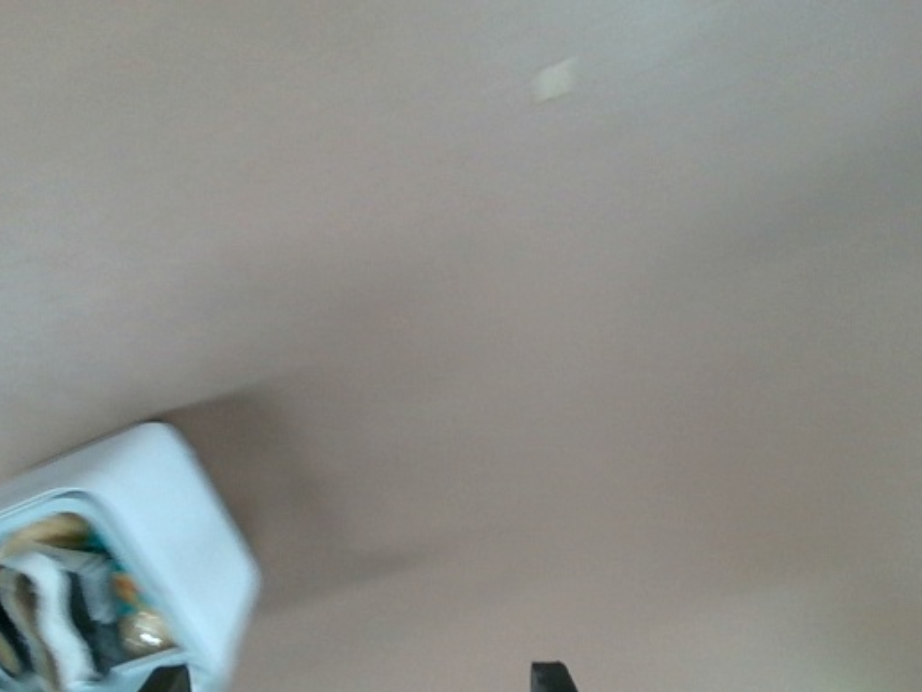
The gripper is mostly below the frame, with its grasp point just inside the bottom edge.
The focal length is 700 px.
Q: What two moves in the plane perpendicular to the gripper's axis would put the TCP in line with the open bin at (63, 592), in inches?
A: Move 7.0 in left and 2.1 in down.
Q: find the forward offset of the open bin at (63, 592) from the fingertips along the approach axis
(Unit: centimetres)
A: The open bin at (63, 592) is 21.3 cm ahead.
